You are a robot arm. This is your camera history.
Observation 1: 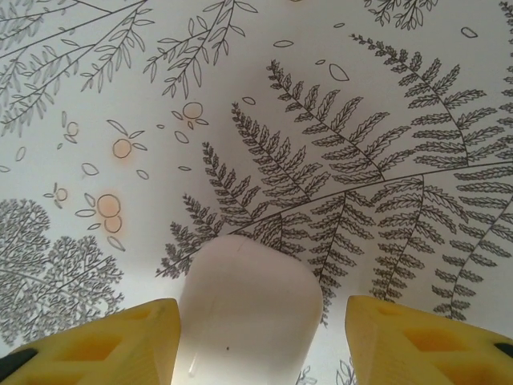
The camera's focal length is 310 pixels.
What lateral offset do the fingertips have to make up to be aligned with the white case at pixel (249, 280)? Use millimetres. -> 4 left
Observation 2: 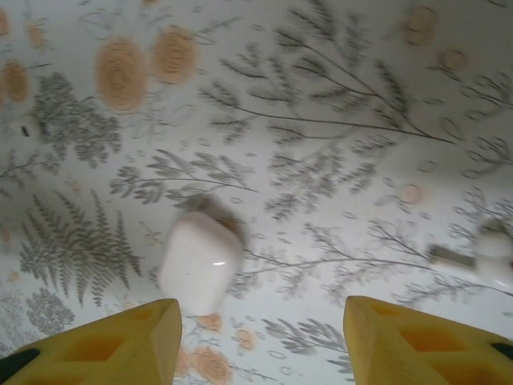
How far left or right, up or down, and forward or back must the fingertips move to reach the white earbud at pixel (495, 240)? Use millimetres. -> 96 right, 0 up and 36 forward
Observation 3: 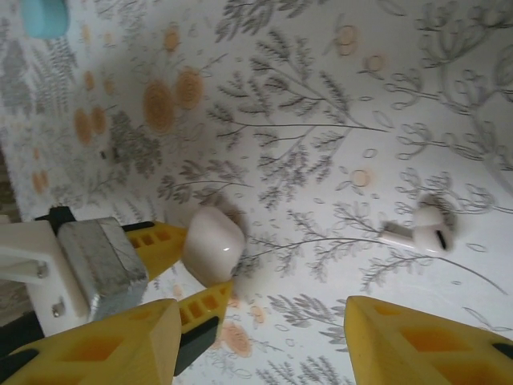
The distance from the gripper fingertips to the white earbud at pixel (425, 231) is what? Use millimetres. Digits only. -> 84
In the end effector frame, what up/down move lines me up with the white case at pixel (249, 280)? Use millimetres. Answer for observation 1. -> 6 up
